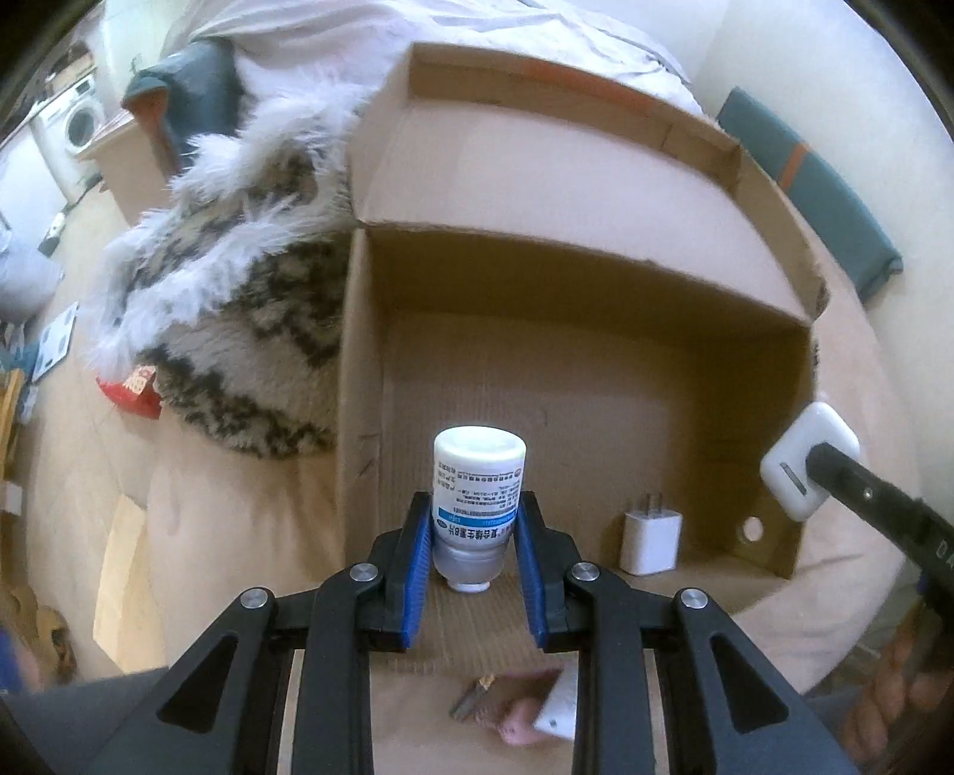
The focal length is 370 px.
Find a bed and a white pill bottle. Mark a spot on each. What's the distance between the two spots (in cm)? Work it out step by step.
Bed: pixel (226, 537), depth ≈ 19.4 cm
White pill bottle: pixel (474, 495), depth ≈ 9.6 cm
Offset across the image ≈ 17.8 cm
Depth offset = 19.4 − 9.6 = 9.8 cm
Straight-line distance = √(offset across the image² + depth offset²) = √(17.8² + 9.8²) = 20.3 cm
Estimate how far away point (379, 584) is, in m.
0.074
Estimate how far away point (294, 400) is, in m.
0.186
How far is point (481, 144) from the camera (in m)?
0.160
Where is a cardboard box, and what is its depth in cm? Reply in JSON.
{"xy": [596, 382], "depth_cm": 24.1}
